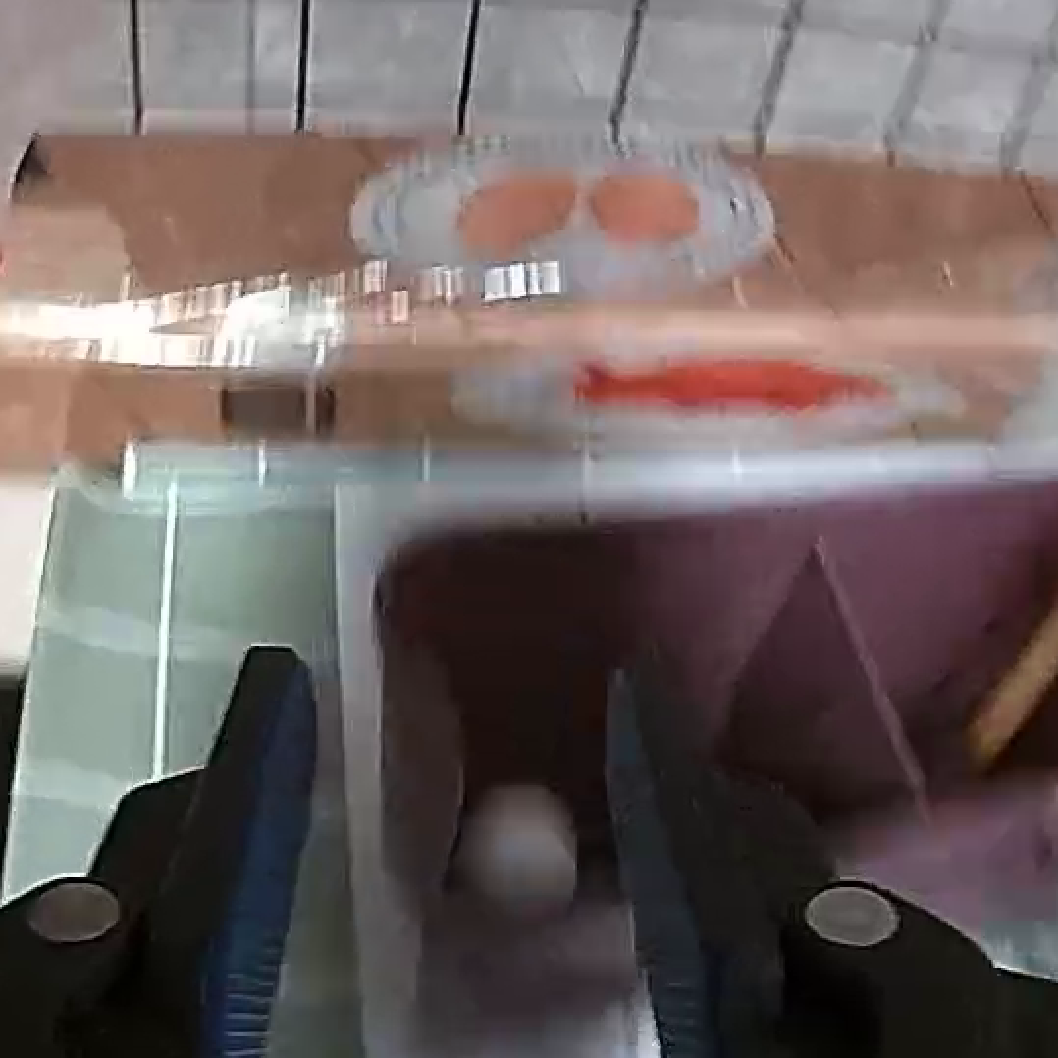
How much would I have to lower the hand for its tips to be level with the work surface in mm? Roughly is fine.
171 mm
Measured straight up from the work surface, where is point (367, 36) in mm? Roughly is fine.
140 mm
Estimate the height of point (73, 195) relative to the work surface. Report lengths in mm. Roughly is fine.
93 mm
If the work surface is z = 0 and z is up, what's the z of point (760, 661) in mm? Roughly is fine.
58 mm
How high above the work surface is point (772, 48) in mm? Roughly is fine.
142 mm
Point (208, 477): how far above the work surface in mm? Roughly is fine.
0 mm
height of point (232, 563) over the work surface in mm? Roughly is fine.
0 mm
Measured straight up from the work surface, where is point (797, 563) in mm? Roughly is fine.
83 mm
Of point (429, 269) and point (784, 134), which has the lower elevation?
point (429, 269)
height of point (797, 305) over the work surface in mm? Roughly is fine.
56 mm
